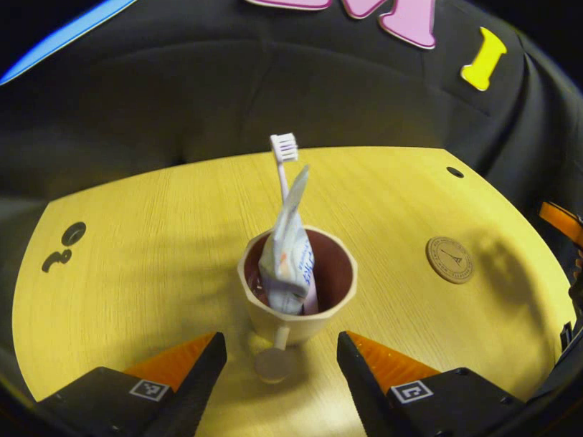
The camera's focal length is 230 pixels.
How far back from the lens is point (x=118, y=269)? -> ~217 mm
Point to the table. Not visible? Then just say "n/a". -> (x=128, y=288)
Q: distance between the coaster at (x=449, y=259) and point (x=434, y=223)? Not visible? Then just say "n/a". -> ~82 mm
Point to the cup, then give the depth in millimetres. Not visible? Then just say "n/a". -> (x=336, y=276), 159 mm
